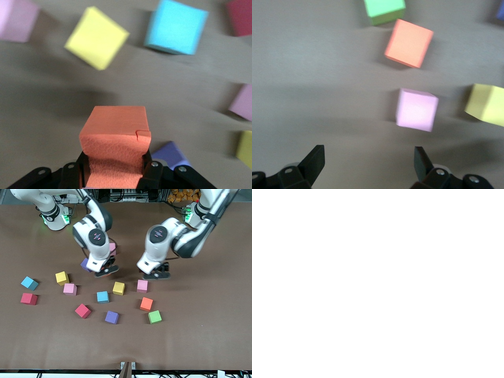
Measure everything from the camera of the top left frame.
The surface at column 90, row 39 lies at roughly 8 inches from the camera.
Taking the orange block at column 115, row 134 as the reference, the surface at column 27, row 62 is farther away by 6 inches.
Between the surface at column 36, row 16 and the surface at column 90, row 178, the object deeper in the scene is the surface at column 36, row 16.
